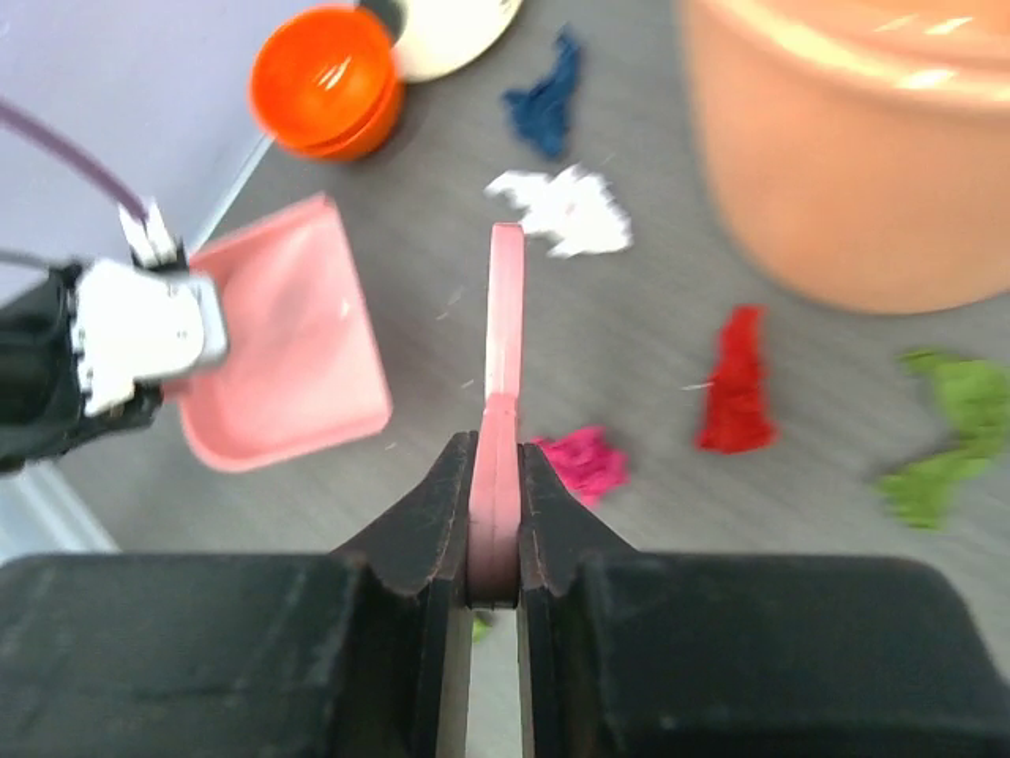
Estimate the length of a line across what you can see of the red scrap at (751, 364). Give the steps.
True span ~ 9.1 cm
Edges: (733, 454), (763, 310)
Apparent span = sqrt((763 - 733)**2 + (454 - 310)**2) = 147 px
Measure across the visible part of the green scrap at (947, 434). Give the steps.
True span ~ 9.2 cm
Edges: (929, 528), (963, 359)
Apparent span = sqrt((963 - 929)**2 + (528 - 359)**2) = 172 px
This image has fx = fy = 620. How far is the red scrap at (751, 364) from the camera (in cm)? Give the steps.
Depth = focal length * true span / apparent span = 620 * 9.1 / 147 = 38.4 cm
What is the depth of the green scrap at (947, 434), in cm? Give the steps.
Depth = focal length * true span / apparent span = 620 * 9.2 / 172 = 33.2 cm
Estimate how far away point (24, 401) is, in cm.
28.0
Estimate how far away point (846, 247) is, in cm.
27.3
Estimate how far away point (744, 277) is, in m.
0.387
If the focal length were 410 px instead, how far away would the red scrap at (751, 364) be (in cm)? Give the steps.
Depth = focal length * true span / apparent span = 410 * 9.1 / 147 = 25.4 cm
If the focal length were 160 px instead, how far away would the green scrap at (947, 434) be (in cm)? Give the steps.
Depth = focal length * true span / apparent span = 160 * 9.2 / 172 = 8.6 cm
